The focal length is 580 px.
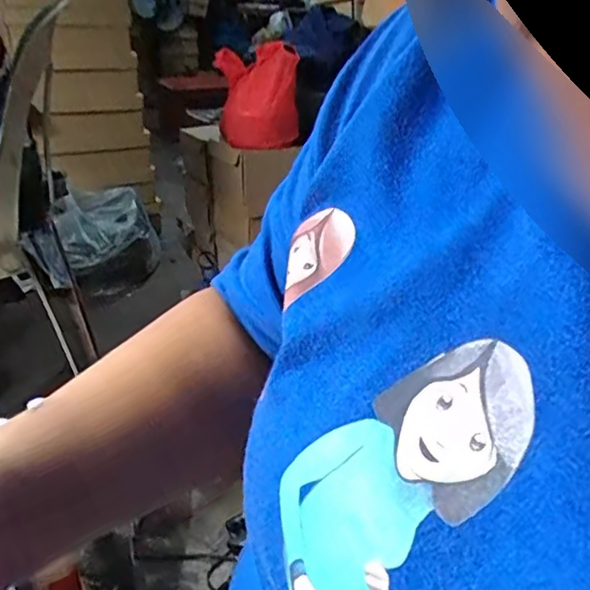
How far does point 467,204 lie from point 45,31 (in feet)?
2.93

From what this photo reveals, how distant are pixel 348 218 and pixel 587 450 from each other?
123 mm

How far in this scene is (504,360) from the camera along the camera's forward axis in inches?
5.90

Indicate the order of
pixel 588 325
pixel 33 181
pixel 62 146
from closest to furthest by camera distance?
1. pixel 588 325
2. pixel 33 181
3. pixel 62 146

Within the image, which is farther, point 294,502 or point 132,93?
point 132,93

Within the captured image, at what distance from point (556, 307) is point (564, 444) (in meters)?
0.03

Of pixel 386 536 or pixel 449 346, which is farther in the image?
pixel 449 346

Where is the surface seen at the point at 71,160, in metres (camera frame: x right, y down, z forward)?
(-0.654, -0.393, 1.692)

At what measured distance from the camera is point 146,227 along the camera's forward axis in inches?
69.75

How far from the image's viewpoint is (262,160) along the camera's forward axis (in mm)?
1104

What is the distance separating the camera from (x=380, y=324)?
0.593 feet

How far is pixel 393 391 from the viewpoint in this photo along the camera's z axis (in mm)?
166

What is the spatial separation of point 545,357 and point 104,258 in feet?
5.25

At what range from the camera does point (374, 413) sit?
16.5 centimetres

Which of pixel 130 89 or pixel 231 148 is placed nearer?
pixel 231 148

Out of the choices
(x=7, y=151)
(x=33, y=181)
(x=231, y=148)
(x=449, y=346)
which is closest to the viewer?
(x=449, y=346)

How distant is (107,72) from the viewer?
1.71 m

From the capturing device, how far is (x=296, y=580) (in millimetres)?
158

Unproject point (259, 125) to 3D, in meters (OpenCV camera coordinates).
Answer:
(-0.066, -0.318, 1.081)

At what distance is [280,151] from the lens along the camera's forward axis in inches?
44.13

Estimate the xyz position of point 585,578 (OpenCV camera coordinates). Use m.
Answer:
(0.057, 0.056, 0.114)

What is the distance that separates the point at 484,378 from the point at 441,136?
0.09 meters

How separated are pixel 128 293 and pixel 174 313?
1.39 m
